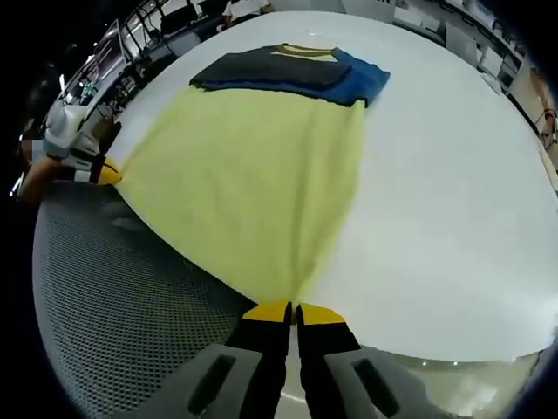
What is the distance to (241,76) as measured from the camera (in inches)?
9.10

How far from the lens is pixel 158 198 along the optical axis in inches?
7.27

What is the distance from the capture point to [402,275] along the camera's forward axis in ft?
0.44

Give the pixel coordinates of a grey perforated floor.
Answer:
[113,314]

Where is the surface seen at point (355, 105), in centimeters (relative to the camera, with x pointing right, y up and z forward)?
(8.3, 14.2, 18.8)

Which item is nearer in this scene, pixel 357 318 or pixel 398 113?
pixel 357 318

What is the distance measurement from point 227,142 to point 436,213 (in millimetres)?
242

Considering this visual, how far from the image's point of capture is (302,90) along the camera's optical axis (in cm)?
20.7

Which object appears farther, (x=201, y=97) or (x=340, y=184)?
(x=201, y=97)

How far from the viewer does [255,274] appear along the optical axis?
141mm

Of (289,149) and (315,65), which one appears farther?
(315,65)

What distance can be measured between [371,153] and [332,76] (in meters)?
0.15

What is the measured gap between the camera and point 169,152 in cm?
20.9

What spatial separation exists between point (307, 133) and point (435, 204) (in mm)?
157

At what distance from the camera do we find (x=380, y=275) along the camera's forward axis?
136 mm

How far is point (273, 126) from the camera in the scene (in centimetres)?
19.3

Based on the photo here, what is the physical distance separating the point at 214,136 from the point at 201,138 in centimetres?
2.1

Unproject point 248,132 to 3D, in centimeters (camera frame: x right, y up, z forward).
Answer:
(-4.8, 10.2, 19.5)
